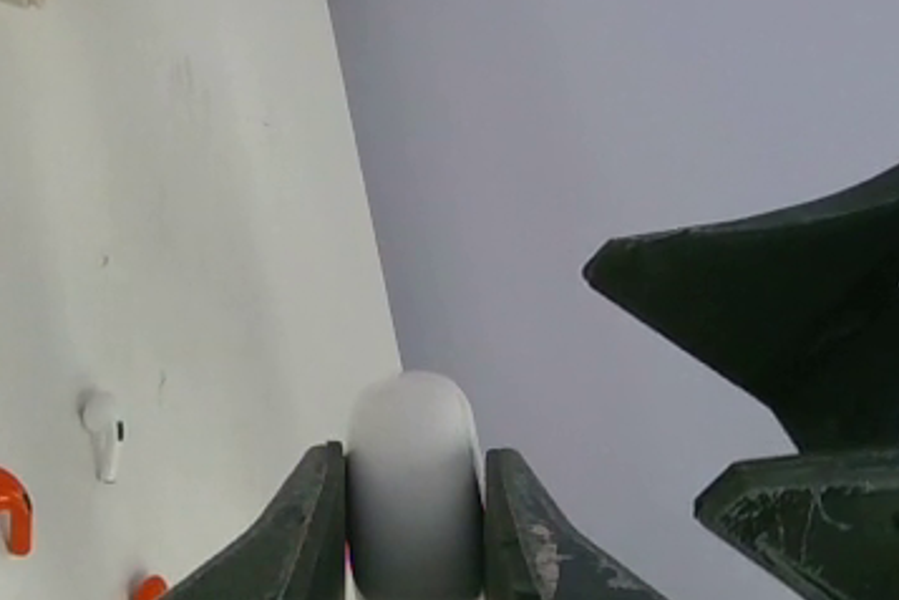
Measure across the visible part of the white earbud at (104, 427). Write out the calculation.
True size ~ 3.1 cm
Opposite edges: (95, 394), (117, 475)
Apparent size = sqrt((117 - 95)**2 + (475 - 394)**2) = 84 px
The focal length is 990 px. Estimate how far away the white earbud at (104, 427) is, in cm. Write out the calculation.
Depth = focal length * true size / apparent size = 990 * 3.1 / 84 = 36.5 cm
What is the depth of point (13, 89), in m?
0.358
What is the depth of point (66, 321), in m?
0.361
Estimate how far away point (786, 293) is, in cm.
26.3
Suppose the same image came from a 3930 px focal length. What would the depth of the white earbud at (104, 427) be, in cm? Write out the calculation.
Depth = focal length * true size / apparent size = 3930 * 3.1 / 84 = 145.0 cm
